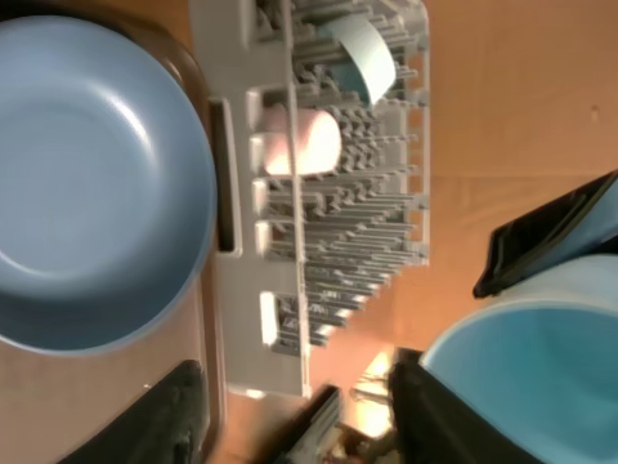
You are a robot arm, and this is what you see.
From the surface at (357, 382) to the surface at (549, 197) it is 514 millimetres.
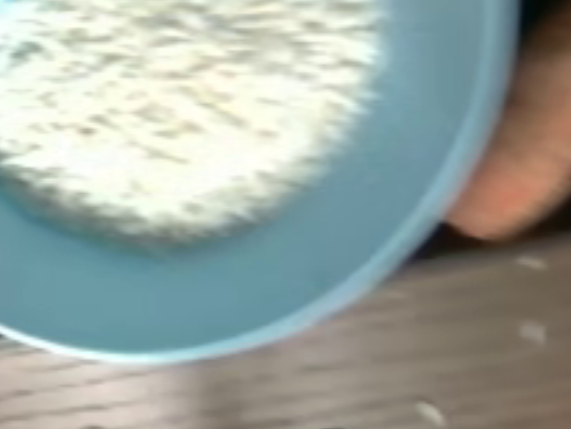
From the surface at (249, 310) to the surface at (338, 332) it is 60 millimetres.
